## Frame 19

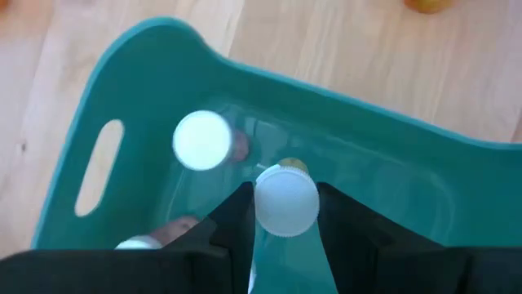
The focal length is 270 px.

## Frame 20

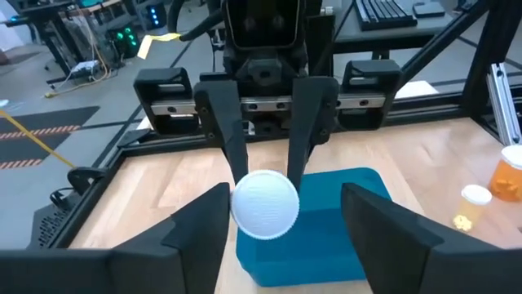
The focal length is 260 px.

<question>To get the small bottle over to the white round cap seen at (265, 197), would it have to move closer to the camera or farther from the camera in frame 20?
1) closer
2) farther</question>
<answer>1</answer>
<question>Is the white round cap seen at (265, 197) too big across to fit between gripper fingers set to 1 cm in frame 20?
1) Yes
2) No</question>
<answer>1</answer>
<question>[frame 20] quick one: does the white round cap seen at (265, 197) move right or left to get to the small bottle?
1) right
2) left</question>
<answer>1</answer>
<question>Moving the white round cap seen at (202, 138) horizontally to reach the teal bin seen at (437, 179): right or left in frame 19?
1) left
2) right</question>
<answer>2</answer>
